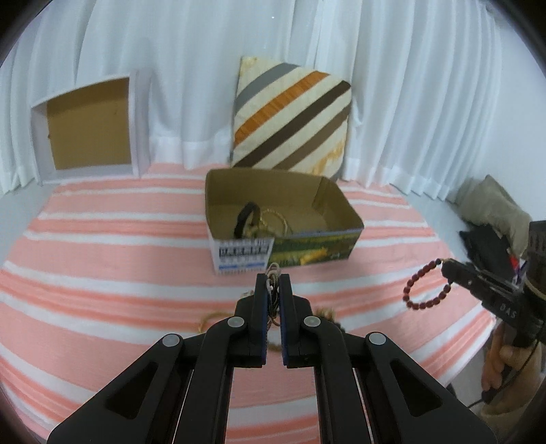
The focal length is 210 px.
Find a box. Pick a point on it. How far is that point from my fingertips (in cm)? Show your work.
Where the fingertips would meet: at (270, 281), depth ≈ 13.1 cm
Box: at (234, 187), depth ≈ 44.1 cm
Forward = object depth - fingertip depth = 44.1 - 13.1 = 31.0 cm
Right of the fingertips ≈ -7.8 cm
Down from the fingertips ≈ -11.8 cm
Total distance = √(forward² + right² + down²) = √(31.0² + (-7.8)² + (-11.8)²) = 34.1 cm
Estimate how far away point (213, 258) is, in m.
0.308
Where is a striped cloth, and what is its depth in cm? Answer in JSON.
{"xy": [111, 270], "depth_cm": 27.6}
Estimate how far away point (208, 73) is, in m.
0.472
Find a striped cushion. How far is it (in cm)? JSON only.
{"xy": [290, 110], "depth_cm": 53.6}
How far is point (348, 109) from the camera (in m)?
0.594
